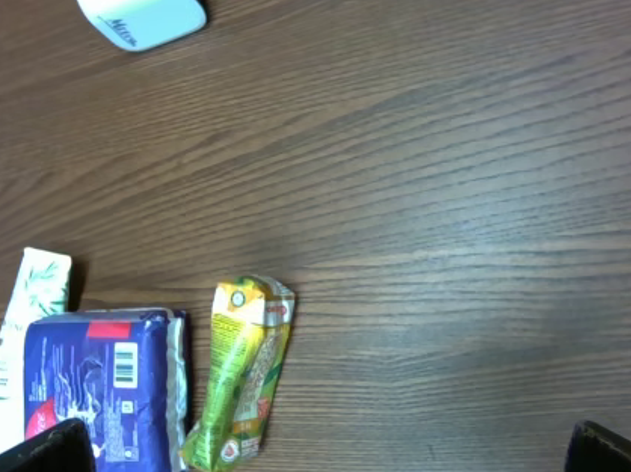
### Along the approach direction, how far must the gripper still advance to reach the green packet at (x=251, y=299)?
22 cm

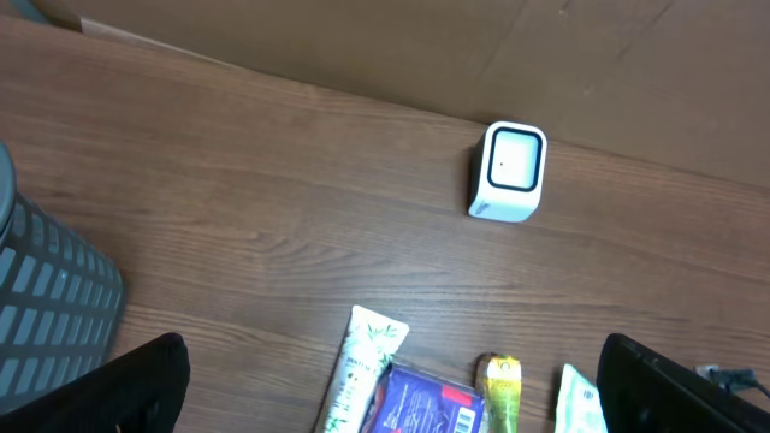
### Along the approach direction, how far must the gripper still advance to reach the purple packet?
23 cm

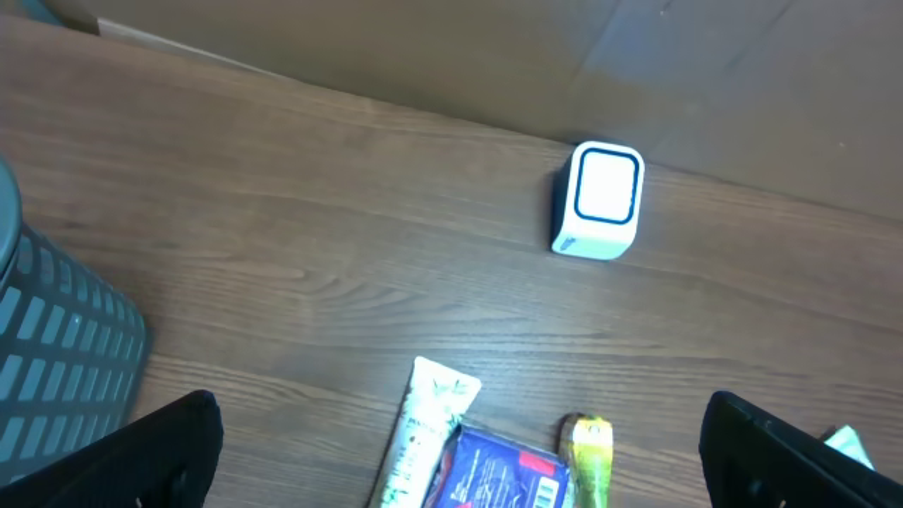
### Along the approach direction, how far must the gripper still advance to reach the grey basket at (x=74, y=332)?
20 cm

